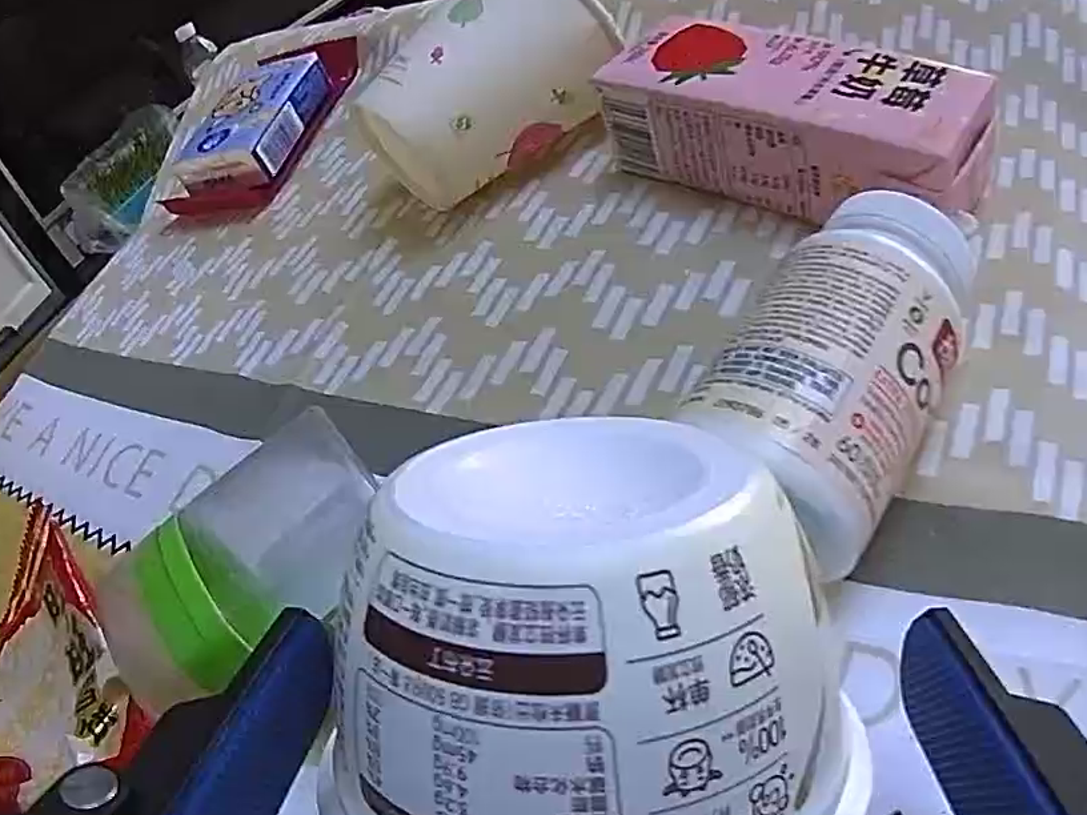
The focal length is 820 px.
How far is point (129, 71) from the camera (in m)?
1.213
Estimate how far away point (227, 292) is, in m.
0.302
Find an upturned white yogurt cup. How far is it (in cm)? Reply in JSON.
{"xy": [597, 667], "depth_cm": 9.3}
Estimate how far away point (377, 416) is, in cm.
23.7
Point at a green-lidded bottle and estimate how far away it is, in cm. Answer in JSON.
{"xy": [239, 562], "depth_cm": 15.4}
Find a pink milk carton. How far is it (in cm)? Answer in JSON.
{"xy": [794, 121], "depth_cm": 21.6}
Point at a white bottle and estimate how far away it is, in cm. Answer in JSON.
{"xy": [835, 360], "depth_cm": 15.2}
